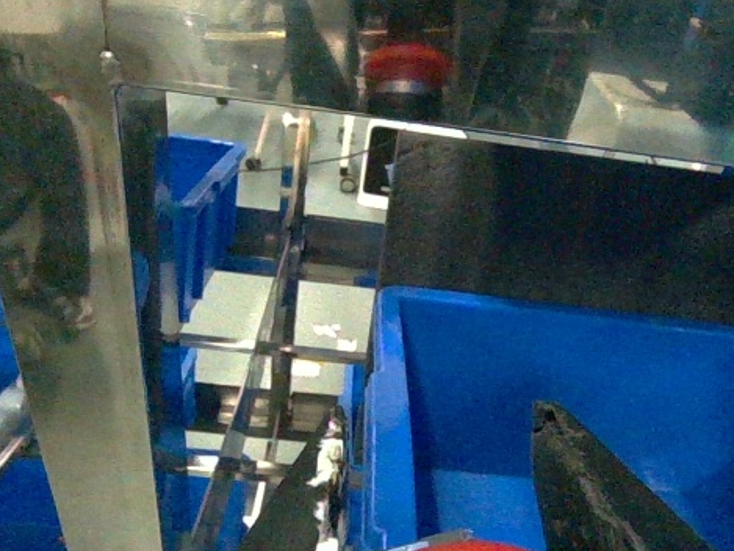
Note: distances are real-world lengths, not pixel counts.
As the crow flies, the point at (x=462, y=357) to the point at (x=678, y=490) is 10 inches.
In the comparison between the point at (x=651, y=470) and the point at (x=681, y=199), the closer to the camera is the point at (x=681, y=199).
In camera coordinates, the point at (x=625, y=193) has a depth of 18 inches.
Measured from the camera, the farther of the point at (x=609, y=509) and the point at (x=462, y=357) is the point at (x=462, y=357).
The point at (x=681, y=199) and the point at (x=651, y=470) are 10 inches apart.
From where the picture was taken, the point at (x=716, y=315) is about 19 inches away.
